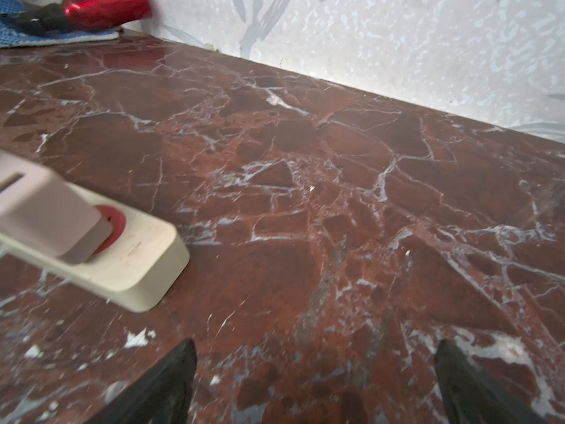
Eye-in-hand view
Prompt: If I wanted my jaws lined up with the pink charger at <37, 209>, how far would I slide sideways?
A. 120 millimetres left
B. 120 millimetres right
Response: A. 120 millimetres left

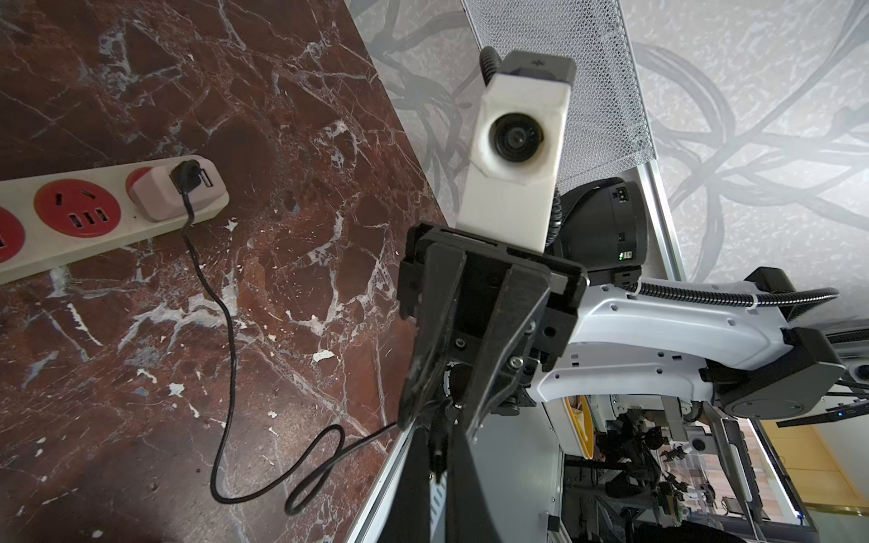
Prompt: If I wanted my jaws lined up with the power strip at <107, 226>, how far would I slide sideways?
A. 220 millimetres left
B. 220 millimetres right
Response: A. 220 millimetres left

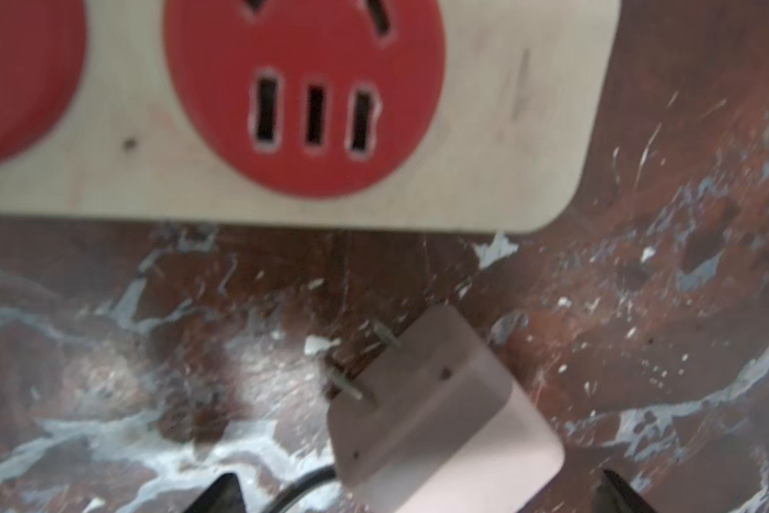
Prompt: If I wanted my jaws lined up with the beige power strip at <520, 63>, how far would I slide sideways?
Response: 17 millimetres right.

